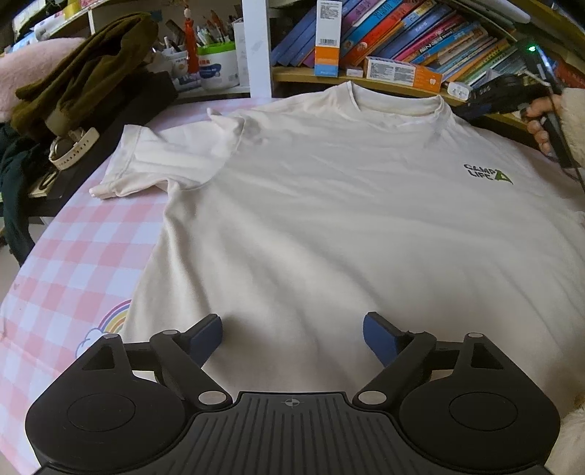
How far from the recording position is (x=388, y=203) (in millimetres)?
228

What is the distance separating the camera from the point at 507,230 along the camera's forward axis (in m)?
0.208

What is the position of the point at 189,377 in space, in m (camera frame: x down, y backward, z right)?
(0.036, -0.067, -0.029)

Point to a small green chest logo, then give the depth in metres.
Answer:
(488,174), 0.272 metres

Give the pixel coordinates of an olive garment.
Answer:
(84, 73)

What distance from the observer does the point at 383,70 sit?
38.4 cm

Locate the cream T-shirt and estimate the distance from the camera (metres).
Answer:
[311, 204], 0.227 metres

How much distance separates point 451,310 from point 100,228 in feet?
1.011

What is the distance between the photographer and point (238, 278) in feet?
0.584

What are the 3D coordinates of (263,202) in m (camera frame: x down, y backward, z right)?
(-0.042, -0.230, -0.025)

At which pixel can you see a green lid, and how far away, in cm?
[217, 47], 40.9 cm

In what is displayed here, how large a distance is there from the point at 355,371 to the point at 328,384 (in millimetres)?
17

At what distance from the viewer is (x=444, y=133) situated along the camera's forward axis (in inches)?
13.35

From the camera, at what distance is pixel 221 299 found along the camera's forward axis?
16.8 centimetres

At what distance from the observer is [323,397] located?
0.197 feet

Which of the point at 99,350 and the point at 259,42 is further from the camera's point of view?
the point at 259,42

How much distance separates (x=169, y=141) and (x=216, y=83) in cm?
23.2

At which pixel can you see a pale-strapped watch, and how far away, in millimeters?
(71, 147), 284 millimeters

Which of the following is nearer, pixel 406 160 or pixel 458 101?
pixel 406 160

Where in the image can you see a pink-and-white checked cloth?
(73, 251)

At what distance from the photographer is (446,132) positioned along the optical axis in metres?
0.341

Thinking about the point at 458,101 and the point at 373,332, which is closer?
the point at 373,332

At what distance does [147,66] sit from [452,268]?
0.653 metres
